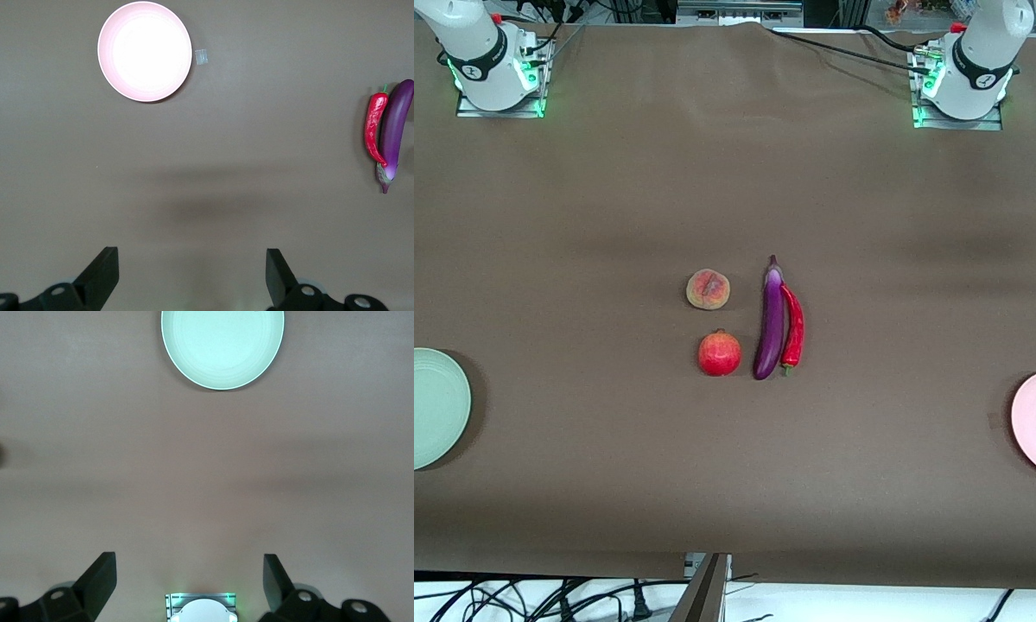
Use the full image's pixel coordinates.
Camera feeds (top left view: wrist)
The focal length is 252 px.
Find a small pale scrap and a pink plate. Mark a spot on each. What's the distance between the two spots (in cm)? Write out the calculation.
Small pale scrap: pixel (202, 57), depth: about 54.2 cm
Pink plate: pixel (143, 51), depth: about 53.7 cm
Gap across the image: about 12.6 cm
Depth gap = 54.2 - 53.7 = 0.5 cm
Distance = sqrt(gap across the image^2 + depth gap^2) = sqrt(12.6^2 + 0.5^2) = 12.6 cm
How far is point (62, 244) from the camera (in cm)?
63.4
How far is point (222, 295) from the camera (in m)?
0.65
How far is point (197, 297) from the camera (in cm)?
65.1
